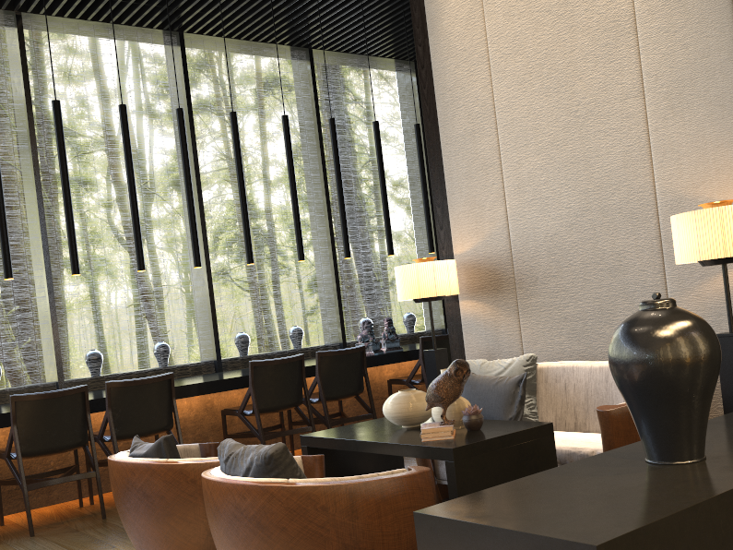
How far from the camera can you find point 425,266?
480 centimetres

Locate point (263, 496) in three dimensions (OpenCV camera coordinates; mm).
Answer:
(-300, 642, 2338)

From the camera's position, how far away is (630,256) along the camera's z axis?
13.7 ft

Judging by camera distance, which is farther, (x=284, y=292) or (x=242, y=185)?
(x=284, y=292)

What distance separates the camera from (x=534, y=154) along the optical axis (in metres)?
4.62

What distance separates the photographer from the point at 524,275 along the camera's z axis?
186 inches

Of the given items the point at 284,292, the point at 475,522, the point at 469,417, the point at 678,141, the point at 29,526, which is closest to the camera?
the point at 475,522

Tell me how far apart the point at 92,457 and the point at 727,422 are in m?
3.65

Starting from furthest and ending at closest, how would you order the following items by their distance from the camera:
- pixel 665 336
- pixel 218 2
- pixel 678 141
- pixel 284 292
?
pixel 284 292 > pixel 218 2 > pixel 678 141 > pixel 665 336

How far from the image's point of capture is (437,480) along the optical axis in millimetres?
4350

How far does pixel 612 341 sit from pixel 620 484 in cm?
44

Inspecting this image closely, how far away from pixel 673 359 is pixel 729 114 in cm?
192

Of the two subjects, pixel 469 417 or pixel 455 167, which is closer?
pixel 469 417

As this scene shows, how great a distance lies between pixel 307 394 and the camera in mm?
5951

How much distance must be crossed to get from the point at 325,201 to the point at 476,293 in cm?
397

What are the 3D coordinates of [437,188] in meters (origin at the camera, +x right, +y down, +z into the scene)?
(0.45, -0.54, 5.23)

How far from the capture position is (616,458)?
98.6 inches

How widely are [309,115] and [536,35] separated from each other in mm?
4579

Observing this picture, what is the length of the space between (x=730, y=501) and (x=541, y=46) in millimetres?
3125

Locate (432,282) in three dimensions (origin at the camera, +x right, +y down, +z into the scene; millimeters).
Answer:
(388, 47, 4796)

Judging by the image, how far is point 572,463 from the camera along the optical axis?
8.19ft

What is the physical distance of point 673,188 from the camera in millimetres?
3971

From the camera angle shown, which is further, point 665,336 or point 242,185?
point 242,185
